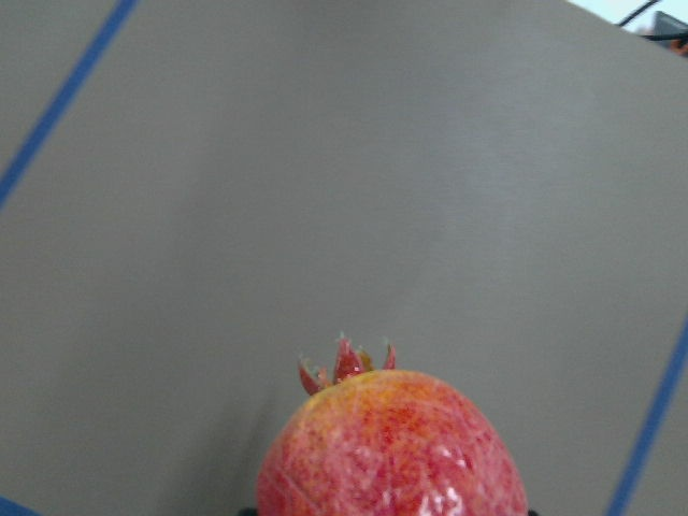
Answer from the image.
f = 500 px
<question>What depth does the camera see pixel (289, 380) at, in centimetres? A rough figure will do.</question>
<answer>28</answer>
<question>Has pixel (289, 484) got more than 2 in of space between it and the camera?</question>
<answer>yes</answer>
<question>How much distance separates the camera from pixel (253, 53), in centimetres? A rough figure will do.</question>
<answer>30</answer>
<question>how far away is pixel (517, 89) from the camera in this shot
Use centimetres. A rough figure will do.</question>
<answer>31</answer>
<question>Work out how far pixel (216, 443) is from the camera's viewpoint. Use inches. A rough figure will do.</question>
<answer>11</answer>
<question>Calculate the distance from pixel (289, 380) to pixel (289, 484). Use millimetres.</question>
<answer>152</answer>
